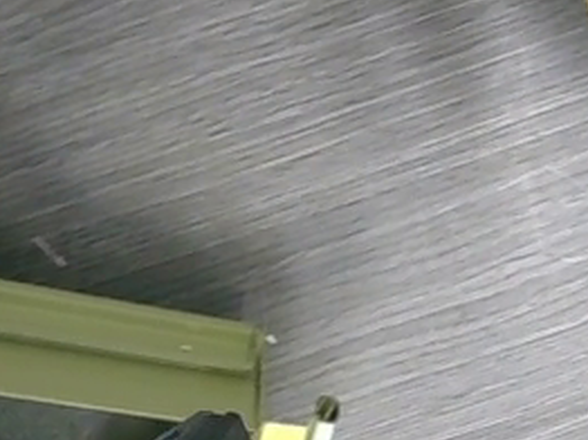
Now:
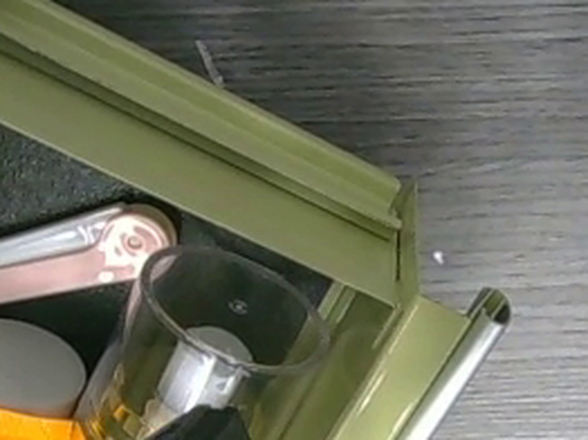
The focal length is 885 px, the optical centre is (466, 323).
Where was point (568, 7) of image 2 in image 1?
[297, 134]
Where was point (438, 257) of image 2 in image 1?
[271, 338]
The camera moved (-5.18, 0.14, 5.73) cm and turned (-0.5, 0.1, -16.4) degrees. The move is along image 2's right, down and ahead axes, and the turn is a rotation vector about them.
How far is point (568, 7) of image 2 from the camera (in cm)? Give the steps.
Same point in image 1: (297, 134)
Lens distortion: small
Without the rotation = (297, 134) rotated by (0.5, -0.1, 16.4) degrees = (357, 86)
Parallax in x = 357 - 568 = -211 px
Pixels from centre = 357 - 466 = -109 px
Depth = (focal length * move right - pixels from centre * move ahead) / parallax = (885 * (-5.18) - (-109) * 5.73) / (-211) = (-4584.3 - (-624.57)) / (-211) = -3959.73 / (-211) = 18.8 cm
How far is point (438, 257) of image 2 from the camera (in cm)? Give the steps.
Same point in image 1: (271, 338)
Lens distortion: small
Without the rotation = (271, 338) rotated by (0.5, -0.1, 16.4) degrees = (274, 274)
Parallax in x = 274 - 438 = -164 px
Pixels from centre = 274 - 466 = -192 px
Depth = (focal length * move right - pixels from centre * move ahead) / parallax = (885 * (-5.18) - (-192) * 5.73) / (-164) = (-4584.3 - (-1100.16)) / (-164) = -3484.14 / (-164) = 21.2 cm
